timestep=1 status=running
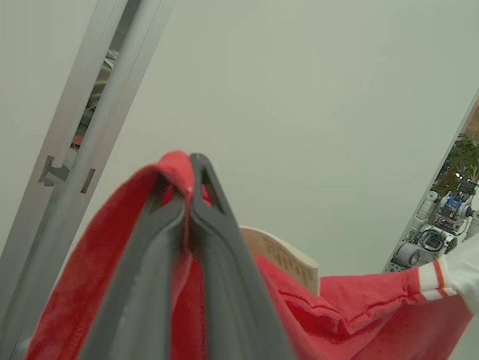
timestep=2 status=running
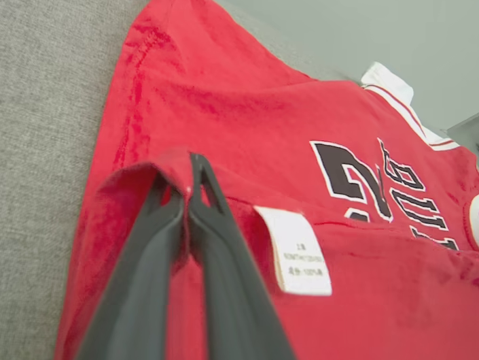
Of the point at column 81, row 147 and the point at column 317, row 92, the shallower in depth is the point at column 81, row 147.
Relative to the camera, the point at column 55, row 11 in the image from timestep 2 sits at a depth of 14.8 cm.
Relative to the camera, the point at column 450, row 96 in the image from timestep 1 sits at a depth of 93.1 cm.
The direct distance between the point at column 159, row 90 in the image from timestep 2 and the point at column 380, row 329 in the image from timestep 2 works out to 16.4 cm.
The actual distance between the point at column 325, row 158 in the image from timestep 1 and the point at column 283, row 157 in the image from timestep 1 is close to 11.8 cm.
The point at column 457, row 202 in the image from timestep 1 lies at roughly 307.0 cm from the camera.
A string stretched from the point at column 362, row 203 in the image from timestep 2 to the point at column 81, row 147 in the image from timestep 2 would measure 17.6 cm.
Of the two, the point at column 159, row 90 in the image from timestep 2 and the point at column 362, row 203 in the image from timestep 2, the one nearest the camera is the point at column 159, row 90 in the image from timestep 2.
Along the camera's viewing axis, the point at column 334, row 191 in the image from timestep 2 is 21.7 cm out.
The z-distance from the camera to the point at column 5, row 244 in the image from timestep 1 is 36.5 cm.
